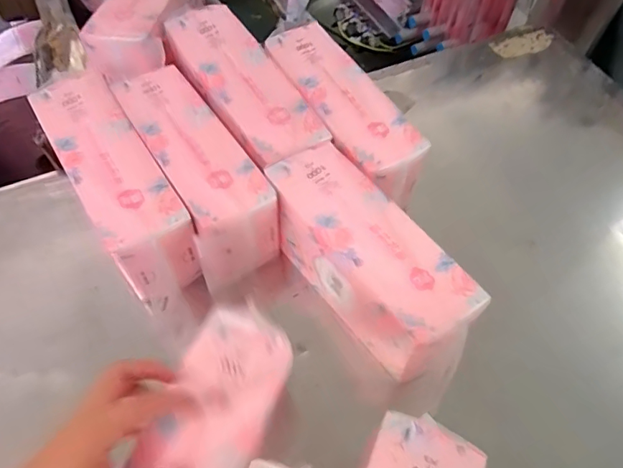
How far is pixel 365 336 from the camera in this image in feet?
1.821

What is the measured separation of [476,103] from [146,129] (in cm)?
104.3

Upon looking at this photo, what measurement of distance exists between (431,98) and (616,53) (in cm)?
54.8

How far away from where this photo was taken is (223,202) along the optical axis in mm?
511

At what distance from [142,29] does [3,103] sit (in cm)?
80.4

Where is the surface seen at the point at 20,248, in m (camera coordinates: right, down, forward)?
(-0.363, 0.018, 0.611)

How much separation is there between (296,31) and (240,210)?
28.3 centimetres

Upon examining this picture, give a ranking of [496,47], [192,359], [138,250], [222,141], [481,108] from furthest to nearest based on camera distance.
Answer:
[481,108] → [496,47] → [222,141] → [138,250] → [192,359]

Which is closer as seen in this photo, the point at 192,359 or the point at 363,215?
the point at 192,359

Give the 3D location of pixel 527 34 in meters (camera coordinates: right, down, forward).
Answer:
(0.381, -0.351, 0.862)

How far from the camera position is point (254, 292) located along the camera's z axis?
632 mm

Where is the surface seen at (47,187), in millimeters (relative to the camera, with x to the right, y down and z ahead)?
(-354, -62, 657)

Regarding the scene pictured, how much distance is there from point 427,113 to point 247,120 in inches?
38.09

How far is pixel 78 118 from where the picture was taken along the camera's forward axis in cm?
55.6

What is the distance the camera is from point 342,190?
52.2cm

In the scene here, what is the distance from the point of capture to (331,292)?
546 millimetres

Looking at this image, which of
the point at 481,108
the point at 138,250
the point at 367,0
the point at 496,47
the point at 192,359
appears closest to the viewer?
the point at 192,359

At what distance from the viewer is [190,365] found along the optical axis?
0.418m

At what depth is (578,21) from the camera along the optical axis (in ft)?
4.495

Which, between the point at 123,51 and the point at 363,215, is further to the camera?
the point at 123,51

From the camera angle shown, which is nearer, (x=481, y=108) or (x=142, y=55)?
(x=142, y=55)

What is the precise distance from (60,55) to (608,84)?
3.710 feet

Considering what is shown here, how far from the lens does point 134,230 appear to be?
492 mm
